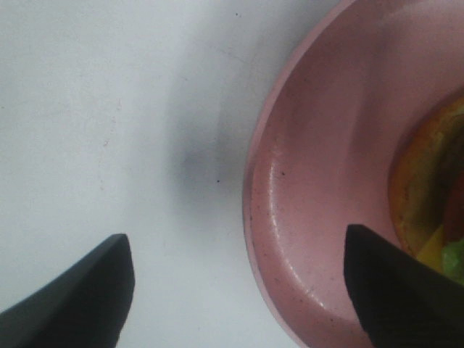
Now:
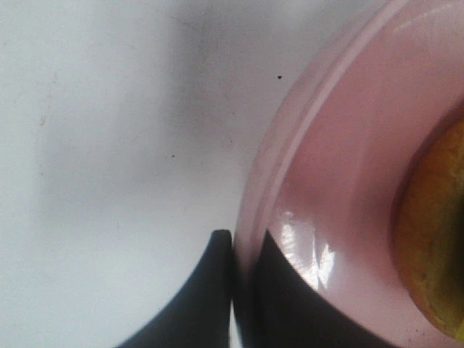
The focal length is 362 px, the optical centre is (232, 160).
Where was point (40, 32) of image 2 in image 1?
[99, 75]
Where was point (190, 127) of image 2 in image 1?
[224, 161]
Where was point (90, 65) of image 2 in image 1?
[139, 103]
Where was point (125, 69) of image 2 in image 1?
[168, 106]
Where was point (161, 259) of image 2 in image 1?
[192, 283]
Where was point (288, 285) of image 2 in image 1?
on the gripper
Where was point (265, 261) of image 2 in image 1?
on the gripper
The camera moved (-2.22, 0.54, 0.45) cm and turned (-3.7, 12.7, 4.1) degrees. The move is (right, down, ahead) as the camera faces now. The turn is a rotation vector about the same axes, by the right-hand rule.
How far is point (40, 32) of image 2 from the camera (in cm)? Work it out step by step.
In image 1: (99, 75)
Lens distortion: small
Corrected for the turn = (99, 75) rotated by (3.7, -12.7, -4.1) degrees = (-13, 52)
Shift in x = -13 - 40 = -53 px
Pixels from centre = -13 - 232 = -245 px
Depth = (focal length * move right - pixels from centre * move ahead) / shift = (362 * (-2.22) - (-245) * 0.45) / (-53) = (-803.64 - (-110.25)) / (-53) = -693.39 / (-53) = 13.1 cm
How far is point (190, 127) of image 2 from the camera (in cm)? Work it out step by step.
In image 1: (224, 161)
Lens distortion: small
Corrected for the turn = (224, 161) rotated by (3.7, -12.7, -4.1) degrees = (141, 141)
Shift in x = 141 - 190 = -49 px
Pixels from centre = 141 - 232 = -91 px
Depth = (focal length * move right - pixels from centre * move ahead) / shift = (362 * (-2.22) - (-91) * 0.45) / (-49) = (-803.64 - (-40.95)) / (-49) = -762.69 / (-49) = 15.6 cm
